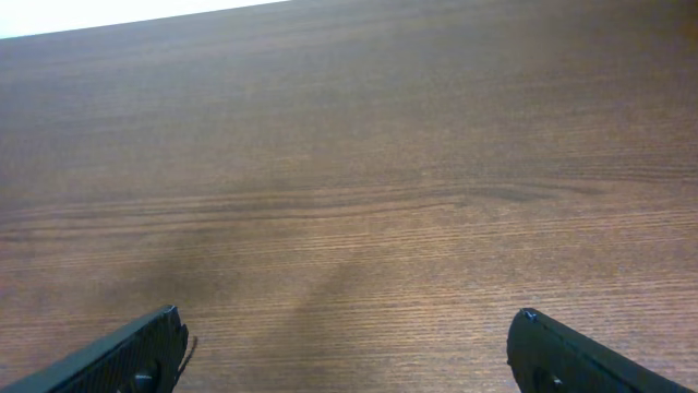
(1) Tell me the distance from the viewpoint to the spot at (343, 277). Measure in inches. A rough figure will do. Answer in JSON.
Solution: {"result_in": 9}
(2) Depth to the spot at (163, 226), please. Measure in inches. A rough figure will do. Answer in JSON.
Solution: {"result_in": 11}
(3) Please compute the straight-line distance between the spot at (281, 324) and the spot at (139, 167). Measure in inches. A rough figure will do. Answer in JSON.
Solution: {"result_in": 9}
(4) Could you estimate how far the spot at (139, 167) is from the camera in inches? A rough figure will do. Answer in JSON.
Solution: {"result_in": 13}
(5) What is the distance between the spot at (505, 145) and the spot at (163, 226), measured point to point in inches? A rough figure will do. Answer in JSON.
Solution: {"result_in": 11}
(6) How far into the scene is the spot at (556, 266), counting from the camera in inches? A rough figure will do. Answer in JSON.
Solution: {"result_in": 9}
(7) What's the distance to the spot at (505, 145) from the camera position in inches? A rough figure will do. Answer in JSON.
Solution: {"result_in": 12}
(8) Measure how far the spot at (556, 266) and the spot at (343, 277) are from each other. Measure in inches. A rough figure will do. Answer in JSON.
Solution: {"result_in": 5}
